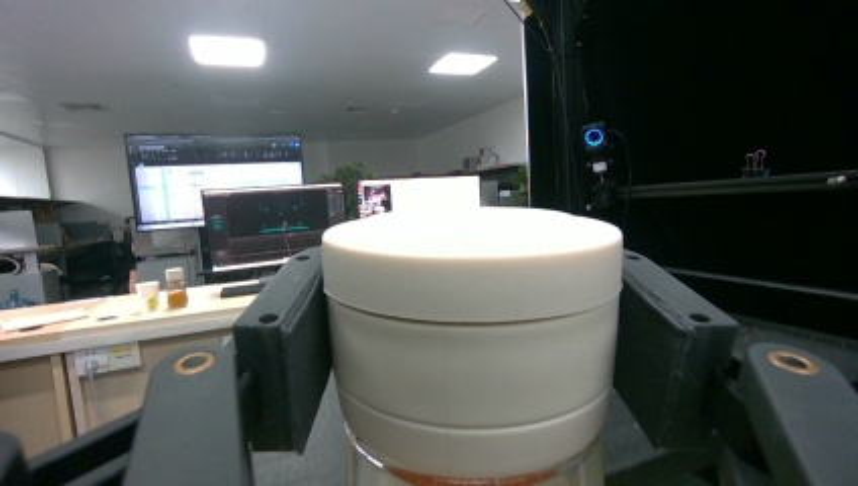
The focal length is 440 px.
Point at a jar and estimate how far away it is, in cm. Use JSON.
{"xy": [470, 325], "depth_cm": 6.6}
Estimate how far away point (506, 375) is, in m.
0.068
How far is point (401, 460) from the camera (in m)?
0.075
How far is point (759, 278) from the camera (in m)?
0.958
